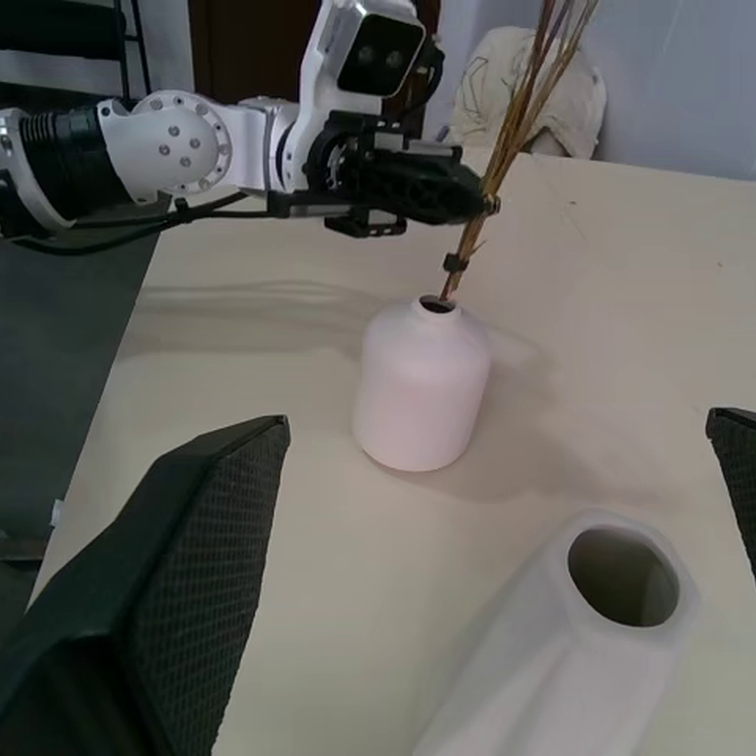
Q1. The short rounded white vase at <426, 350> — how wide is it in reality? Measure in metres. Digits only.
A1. 0.066

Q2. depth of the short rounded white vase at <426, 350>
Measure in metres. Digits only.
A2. 0.314

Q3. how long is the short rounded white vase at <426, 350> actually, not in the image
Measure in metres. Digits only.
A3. 0.100

